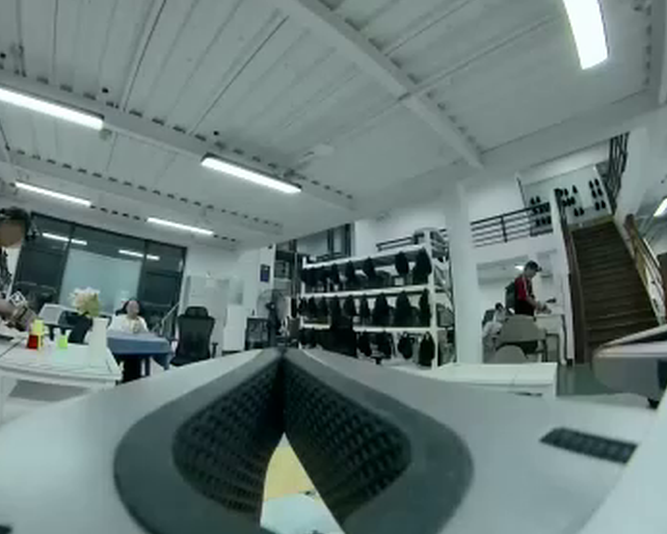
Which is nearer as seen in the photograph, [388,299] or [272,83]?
[272,83]

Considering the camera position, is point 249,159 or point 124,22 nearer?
point 124,22

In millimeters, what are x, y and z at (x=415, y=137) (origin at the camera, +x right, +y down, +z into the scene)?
(913, -1343, 2926)

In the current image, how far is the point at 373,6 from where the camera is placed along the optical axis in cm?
141.0

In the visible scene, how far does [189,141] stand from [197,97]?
0.640m

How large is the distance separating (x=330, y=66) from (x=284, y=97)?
1.731 feet

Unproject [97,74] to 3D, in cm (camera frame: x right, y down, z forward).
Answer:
(-194.3, -156.1, 159.5)

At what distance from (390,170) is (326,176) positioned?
0.839 metres

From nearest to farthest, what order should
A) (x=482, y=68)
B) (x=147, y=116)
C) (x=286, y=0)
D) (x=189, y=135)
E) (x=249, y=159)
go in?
(x=286, y=0) < (x=482, y=68) < (x=147, y=116) < (x=189, y=135) < (x=249, y=159)

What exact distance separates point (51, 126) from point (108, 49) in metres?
1.638

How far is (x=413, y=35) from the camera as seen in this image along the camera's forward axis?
164.2 cm

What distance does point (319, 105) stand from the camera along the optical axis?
7.784 ft

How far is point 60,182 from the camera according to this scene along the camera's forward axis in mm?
3111

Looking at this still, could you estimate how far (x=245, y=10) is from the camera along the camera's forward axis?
134.7cm

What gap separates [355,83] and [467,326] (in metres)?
2.717

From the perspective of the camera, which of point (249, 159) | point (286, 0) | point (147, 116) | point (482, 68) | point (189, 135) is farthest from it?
point (249, 159)

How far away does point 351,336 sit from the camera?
340.8cm

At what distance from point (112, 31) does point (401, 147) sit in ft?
9.801

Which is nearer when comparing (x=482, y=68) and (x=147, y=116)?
(x=482, y=68)

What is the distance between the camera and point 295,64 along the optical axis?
6.121ft

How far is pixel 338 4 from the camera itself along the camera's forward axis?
1383 mm

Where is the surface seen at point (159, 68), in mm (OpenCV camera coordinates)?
(-1349, -1547, 1697)

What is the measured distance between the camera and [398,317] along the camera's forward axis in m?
3.241
